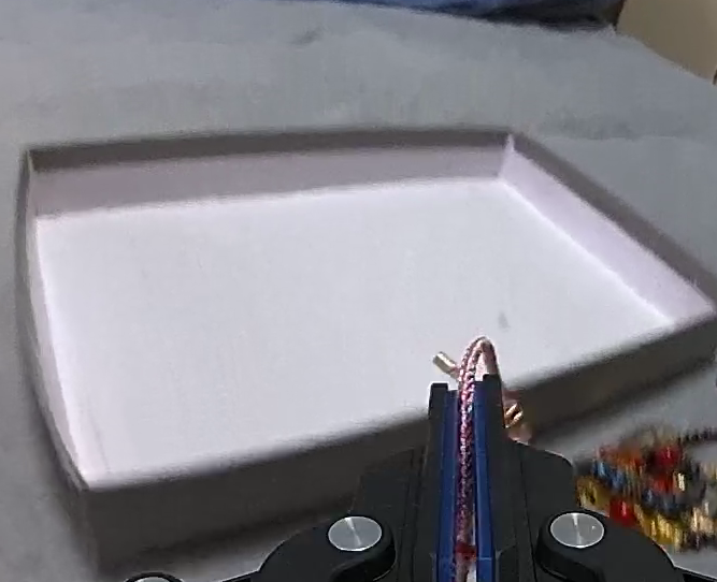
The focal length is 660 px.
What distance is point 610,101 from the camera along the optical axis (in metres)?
0.659

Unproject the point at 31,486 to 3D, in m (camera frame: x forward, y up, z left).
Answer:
(0.182, -0.061, 0.103)

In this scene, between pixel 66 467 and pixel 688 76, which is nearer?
pixel 66 467

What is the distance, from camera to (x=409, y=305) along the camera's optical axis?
290 mm

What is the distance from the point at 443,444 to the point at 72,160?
0.247 m

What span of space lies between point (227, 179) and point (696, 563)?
10.62 inches

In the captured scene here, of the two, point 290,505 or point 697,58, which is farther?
point 697,58

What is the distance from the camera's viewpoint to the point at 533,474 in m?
0.094

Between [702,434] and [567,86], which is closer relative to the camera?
[702,434]

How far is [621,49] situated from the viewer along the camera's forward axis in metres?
0.917

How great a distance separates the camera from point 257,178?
33.5cm

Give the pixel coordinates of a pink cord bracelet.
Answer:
[474, 364]

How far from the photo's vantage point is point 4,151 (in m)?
0.336

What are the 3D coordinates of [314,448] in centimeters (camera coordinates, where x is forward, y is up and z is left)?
(17.1, -4.1, 1.2)

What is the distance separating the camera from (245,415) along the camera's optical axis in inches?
8.72

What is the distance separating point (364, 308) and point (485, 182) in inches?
6.37

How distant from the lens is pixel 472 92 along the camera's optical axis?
581 mm

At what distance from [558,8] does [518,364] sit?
88.6 centimetres
